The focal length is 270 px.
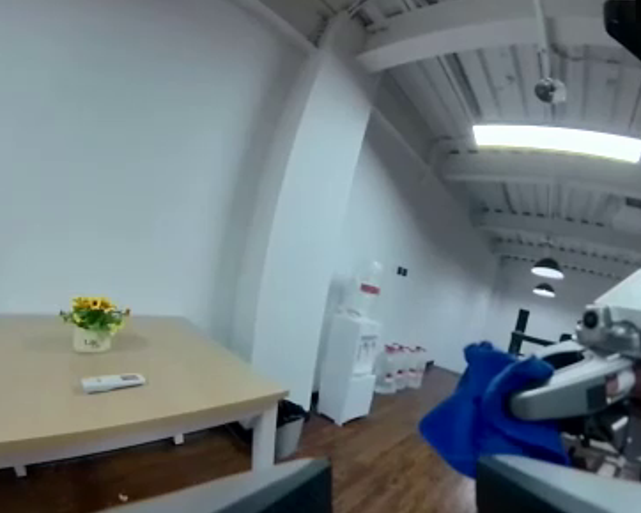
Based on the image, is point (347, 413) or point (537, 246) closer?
point (347, 413)

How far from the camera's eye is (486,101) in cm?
243.9

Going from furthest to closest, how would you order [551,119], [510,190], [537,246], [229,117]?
[537,246] > [510,190] > [551,119] > [229,117]

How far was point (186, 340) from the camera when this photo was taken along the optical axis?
1.07m

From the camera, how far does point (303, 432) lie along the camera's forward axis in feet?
5.05

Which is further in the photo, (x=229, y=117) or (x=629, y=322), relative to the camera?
(x=229, y=117)

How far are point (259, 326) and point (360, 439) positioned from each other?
40.74 inches

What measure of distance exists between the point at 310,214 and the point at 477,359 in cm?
164.0

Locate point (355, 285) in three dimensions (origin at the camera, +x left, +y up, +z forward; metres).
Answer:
(-0.269, -0.226, 2.118)

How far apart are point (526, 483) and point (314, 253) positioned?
1747mm

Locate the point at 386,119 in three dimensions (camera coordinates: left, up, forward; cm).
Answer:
(-61.6, 144.6, 271.1)

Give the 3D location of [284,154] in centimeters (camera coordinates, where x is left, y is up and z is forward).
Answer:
(23.2, 62.6, 171.5)

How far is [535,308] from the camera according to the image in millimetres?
3832

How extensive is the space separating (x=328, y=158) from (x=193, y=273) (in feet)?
3.63

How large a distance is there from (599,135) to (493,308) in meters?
3.79

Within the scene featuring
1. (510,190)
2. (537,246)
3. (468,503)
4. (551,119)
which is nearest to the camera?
(468,503)

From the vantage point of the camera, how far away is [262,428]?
2.093 ft

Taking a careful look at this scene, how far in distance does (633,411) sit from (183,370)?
0.95 meters

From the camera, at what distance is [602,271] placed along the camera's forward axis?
126.14 inches

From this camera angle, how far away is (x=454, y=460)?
0.463 feet

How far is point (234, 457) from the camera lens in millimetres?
1160

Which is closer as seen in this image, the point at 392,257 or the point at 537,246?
the point at 392,257

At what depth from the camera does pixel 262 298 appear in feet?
4.99
